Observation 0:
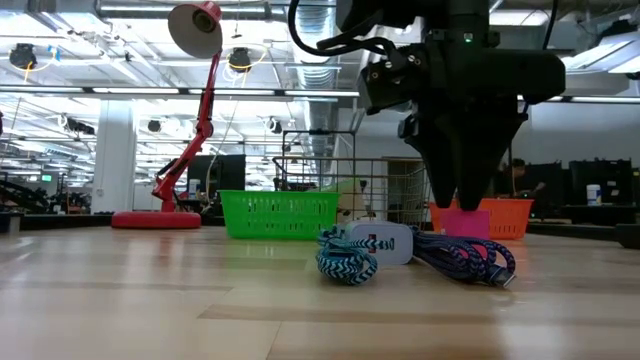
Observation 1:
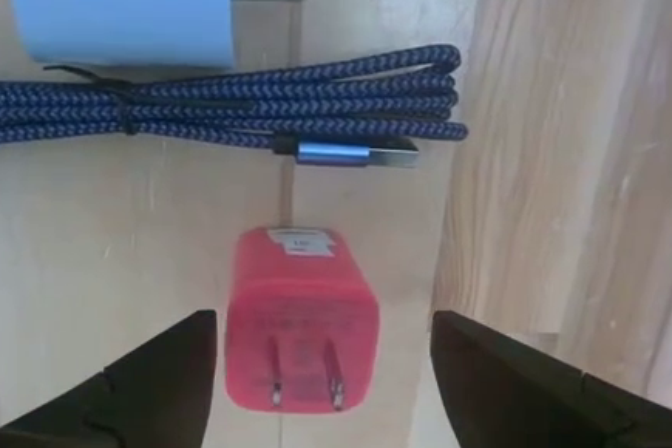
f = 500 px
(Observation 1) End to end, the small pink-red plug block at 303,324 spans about 4.9 cm.
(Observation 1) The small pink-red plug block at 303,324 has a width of 3.3 cm.
